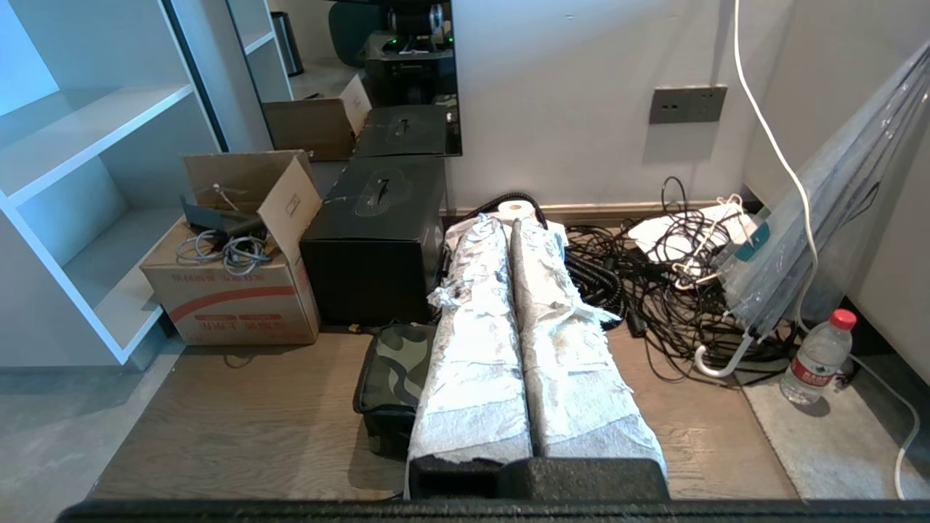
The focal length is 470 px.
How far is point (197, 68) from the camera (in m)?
1.119
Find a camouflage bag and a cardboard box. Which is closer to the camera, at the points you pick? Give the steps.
Camouflage bag: pixel (392, 378), depth: about 75.2 cm
Cardboard box: pixel (314, 126), depth: about 133.5 cm
Comparison: 75.2 < 133.5
Closer: camouflage bag
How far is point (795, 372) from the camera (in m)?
0.848
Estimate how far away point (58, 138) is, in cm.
88.6
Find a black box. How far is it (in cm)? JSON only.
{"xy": [373, 237], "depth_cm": 93.5}
